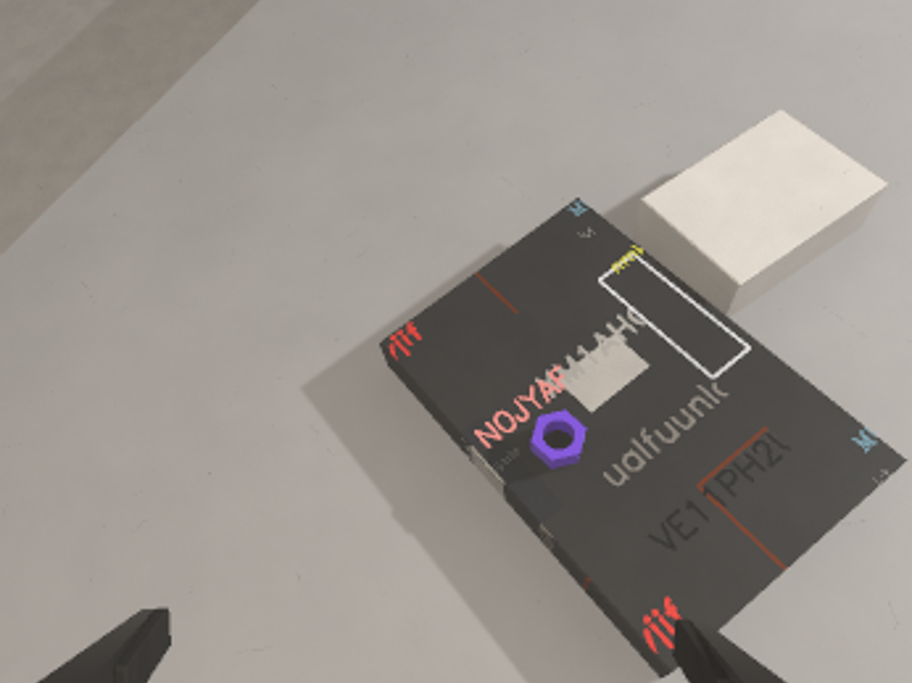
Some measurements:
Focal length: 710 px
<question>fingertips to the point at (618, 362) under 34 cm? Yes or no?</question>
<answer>Yes.</answer>
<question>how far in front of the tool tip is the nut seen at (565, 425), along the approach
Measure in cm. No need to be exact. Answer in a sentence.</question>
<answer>Counting only the direction the gripper points, the nut seen at (565, 425) is ahead of the jaw tips by 16 cm.</answer>
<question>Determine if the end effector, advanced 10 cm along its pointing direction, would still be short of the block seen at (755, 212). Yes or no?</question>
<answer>Yes.</answer>
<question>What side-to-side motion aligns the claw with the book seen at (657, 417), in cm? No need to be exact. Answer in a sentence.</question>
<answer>The side offset from the fingertips to the book seen at (657, 417) works out to 9 cm to the right.</answer>
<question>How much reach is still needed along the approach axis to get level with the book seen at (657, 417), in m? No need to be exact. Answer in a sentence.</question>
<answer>The along-axis distance from the fingertips to the book seen at (657, 417) works out to 0.17 m.</answer>
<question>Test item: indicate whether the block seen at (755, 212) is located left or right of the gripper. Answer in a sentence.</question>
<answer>The block seen at (755, 212) lies to the gripper's right.</answer>
